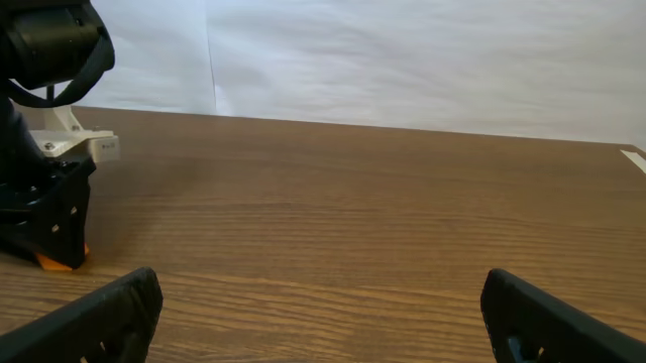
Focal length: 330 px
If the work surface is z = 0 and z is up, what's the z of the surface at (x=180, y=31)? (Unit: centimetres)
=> about 14.9 cm
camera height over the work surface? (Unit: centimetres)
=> about 25.3 cm
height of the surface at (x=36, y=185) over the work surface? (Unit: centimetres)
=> about 10.3 cm
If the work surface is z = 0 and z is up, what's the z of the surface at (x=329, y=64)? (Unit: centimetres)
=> about 11.2 cm
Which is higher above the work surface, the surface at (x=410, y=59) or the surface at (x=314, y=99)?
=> the surface at (x=410, y=59)
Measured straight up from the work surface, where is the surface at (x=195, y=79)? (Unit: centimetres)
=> about 6.8 cm
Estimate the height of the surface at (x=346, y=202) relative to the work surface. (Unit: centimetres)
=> about 0.0 cm
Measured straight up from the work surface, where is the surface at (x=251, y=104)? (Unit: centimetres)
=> about 2.7 cm
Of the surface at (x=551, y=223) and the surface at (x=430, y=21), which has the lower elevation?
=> the surface at (x=551, y=223)
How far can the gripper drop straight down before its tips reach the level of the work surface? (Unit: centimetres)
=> about 17.3 cm
